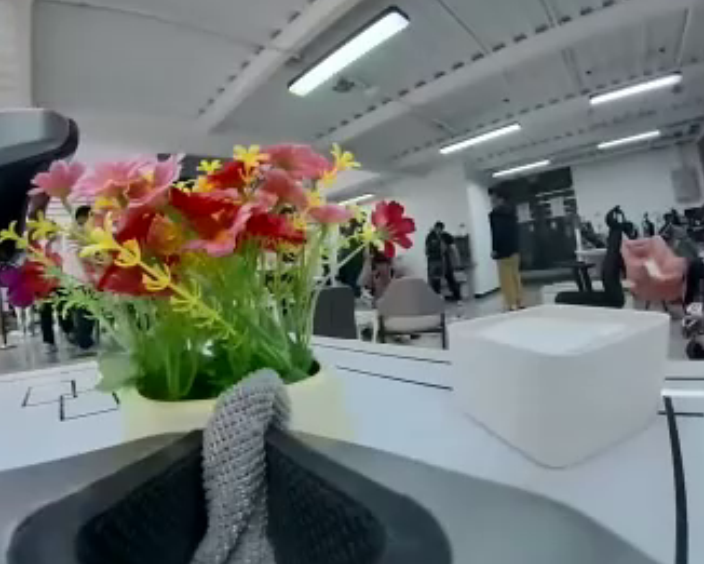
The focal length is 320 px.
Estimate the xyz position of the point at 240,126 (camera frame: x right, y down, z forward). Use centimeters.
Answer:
(-135.8, -206.9, 383.4)

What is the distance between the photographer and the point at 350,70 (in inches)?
124.51

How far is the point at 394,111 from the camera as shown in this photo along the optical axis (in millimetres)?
4052

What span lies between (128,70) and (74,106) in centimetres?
88.3

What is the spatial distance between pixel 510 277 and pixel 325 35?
3831 mm

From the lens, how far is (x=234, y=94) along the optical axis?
2.88m

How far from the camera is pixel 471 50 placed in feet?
10.23

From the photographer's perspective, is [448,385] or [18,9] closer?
[448,385]

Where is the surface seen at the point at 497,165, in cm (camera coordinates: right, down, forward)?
(276.1, -206.8, 596.7)

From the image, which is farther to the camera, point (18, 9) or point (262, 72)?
point (262, 72)

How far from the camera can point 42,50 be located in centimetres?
141.8

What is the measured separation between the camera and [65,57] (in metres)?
1.61

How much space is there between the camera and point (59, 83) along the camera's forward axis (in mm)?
1845

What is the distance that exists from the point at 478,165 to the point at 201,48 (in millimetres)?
5154

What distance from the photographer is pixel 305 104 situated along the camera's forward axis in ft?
12.06

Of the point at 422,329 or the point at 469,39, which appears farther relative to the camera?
the point at 469,39

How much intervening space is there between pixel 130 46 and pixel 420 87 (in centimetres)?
326.4
